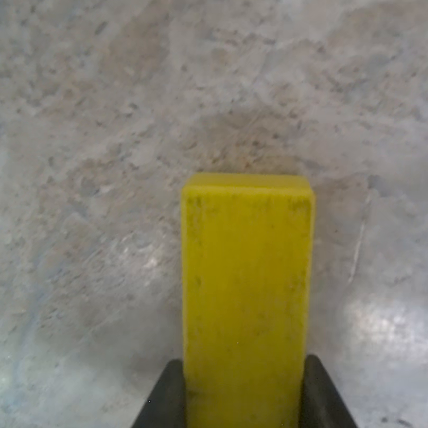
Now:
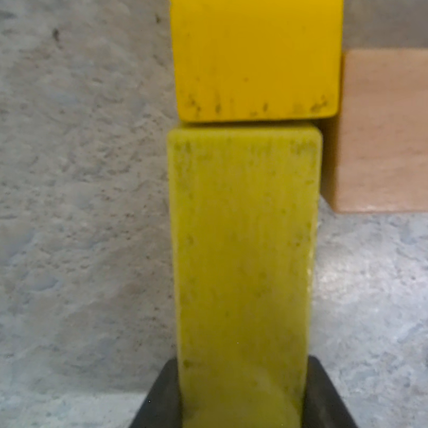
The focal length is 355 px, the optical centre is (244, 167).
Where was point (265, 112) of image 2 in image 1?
moved
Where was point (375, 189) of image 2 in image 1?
moved
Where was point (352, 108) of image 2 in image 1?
moved
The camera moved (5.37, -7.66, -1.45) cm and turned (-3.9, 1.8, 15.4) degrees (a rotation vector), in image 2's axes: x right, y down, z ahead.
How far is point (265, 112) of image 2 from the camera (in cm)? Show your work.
Same point in image 1: it moved, so can't triangulate
Depth ≈ 6.2 cm
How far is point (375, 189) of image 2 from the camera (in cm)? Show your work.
Same point in image 1: it moved, so can't triangulate
Depth ≈ 6.8 cm
